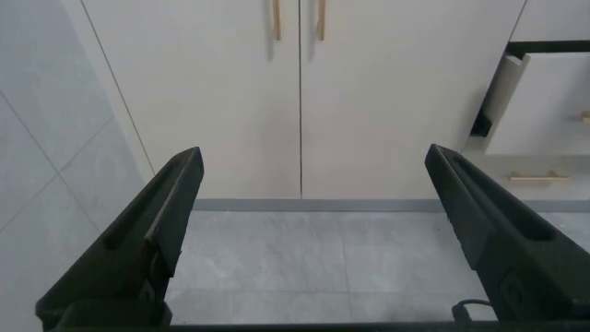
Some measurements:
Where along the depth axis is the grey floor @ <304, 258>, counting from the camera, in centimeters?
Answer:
around 89.7 cm
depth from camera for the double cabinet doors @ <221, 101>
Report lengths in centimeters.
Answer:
around 70.5 cm
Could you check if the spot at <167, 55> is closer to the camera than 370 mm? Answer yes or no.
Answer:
no
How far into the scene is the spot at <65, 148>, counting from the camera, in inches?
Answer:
around 23.0 in
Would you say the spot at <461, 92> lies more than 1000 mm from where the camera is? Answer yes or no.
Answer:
no
